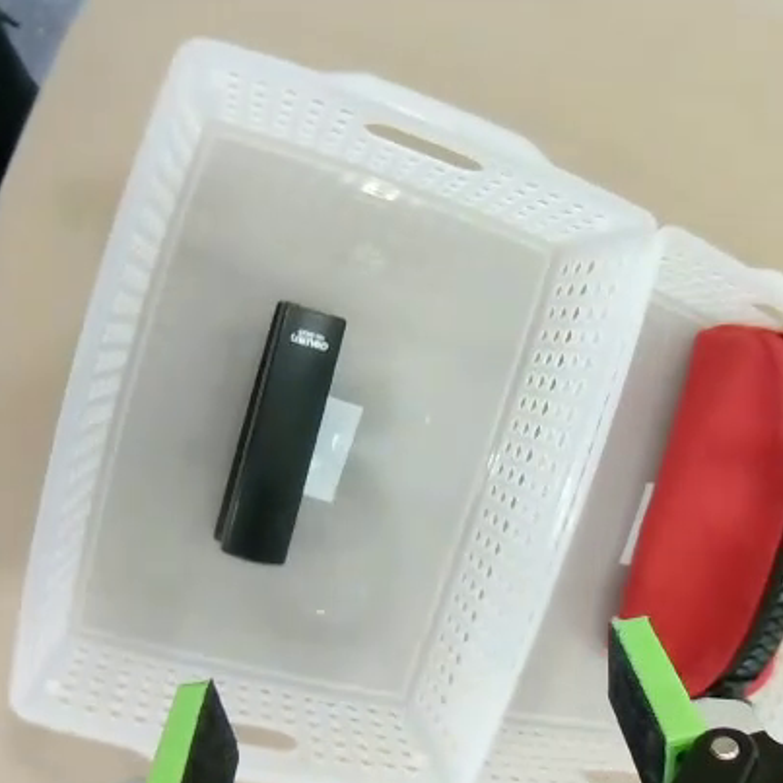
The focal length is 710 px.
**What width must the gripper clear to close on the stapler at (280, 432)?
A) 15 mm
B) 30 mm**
B) 30 mm

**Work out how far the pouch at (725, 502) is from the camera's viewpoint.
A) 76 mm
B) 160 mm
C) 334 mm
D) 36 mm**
C) 334 mm

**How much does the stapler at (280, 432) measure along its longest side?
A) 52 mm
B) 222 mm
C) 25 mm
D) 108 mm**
D) 108 mm

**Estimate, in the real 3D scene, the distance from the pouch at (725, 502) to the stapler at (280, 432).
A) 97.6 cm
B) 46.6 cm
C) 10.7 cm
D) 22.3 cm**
D) 22.3 cm

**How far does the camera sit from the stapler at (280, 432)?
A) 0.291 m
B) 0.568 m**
A) 0.291 m

